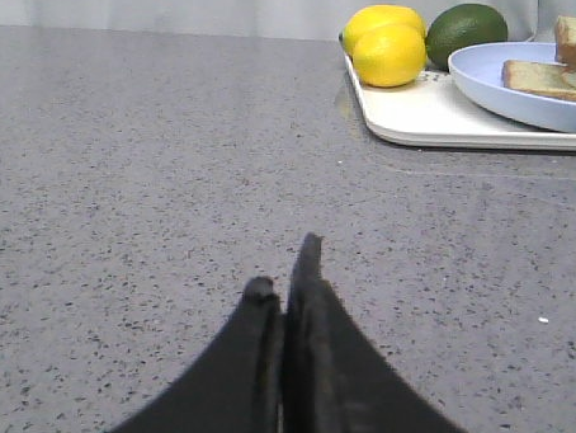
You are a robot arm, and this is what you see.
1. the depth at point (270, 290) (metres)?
0.116 metres
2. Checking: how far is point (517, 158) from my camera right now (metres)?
0.428 metres
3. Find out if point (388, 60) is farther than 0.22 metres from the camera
yes
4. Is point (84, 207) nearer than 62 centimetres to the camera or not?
yes
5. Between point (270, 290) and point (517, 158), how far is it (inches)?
14.0 inches
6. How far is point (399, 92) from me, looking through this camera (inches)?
22.1 inches
